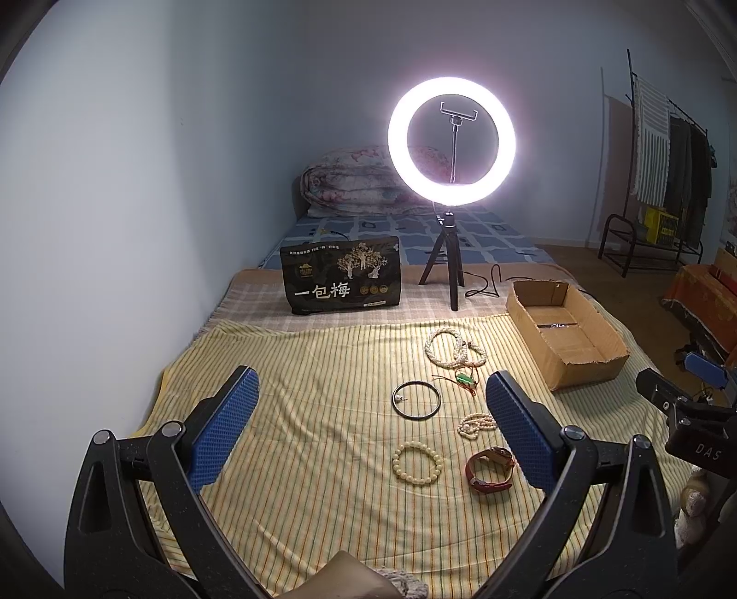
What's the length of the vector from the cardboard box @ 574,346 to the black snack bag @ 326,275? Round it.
51 cm.
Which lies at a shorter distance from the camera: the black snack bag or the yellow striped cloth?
The yellow striped cloth.
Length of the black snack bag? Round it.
23 cm.
